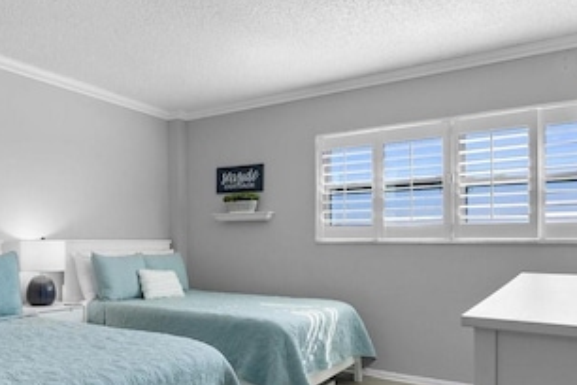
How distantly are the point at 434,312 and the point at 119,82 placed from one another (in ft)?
10.6

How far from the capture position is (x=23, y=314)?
3042mm

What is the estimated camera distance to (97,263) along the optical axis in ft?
13.0

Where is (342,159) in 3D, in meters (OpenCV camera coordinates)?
(0.42, -0.27, 4.78)

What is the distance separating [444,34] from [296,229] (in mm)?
1950

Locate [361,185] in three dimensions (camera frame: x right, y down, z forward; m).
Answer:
(0.57, -0.03, 4.68)

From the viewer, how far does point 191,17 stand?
3.22 meters

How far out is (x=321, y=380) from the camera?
356cm

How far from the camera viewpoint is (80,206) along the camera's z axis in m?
4.25

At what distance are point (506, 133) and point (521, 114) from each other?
155 mm

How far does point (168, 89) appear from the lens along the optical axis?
464 centimetres

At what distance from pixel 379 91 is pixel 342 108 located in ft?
1.09

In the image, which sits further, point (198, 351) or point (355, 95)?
point (355, 95)

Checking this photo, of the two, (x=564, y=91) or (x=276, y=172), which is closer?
(x=564, y=91)

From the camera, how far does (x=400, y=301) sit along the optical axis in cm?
438

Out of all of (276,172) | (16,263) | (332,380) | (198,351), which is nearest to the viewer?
(198,351)

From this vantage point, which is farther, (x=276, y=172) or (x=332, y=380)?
(x=276, y=172)

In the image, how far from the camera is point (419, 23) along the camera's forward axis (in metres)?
3.63

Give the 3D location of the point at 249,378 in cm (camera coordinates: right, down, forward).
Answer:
(-25, 118, 313)

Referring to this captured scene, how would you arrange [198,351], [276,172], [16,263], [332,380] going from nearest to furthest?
[198,351] < [16,263] < [332,380] < [276,172]

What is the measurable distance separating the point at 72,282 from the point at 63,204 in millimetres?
679

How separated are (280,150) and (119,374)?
3.44 meters

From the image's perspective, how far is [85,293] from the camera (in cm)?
401
